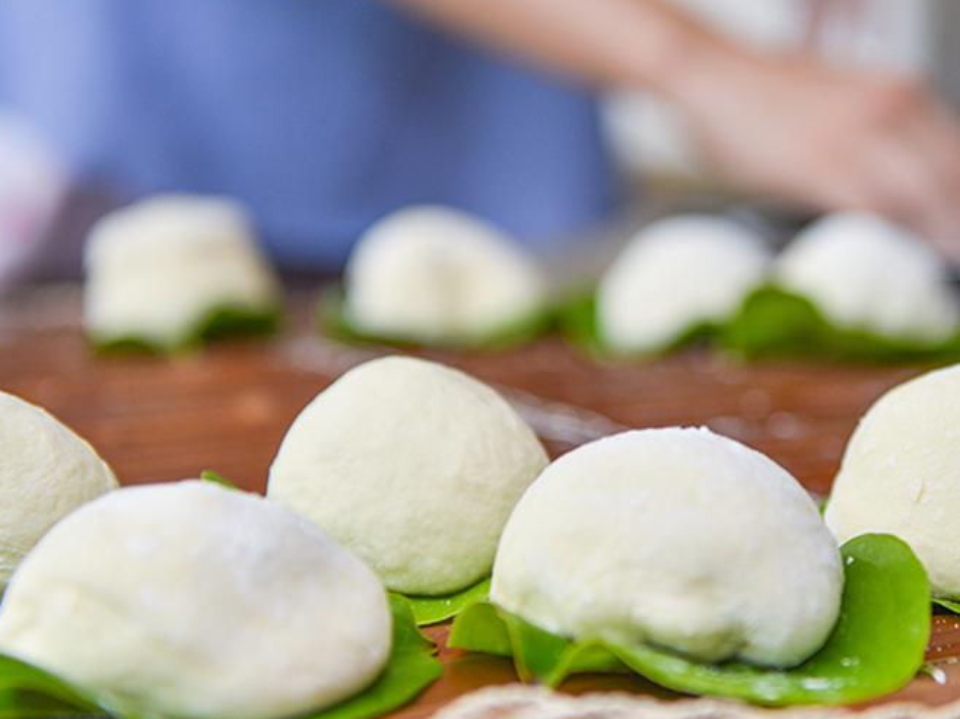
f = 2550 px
(1) The flour-dusted dough ball at column 197, row 607: how long? Write numbers in words.
Solution: Seven centimetres
(2) The banana leaf piece at column 823, row 678: how long? Write numbers in words.
Solution: Nine centimetres
(3) How far apart are the green leaf at column 62, row 700 and the banana leaf piece at column 823, row 678 in real space, point to point? Write numbers in words.
Solution: Fourteen centimetres
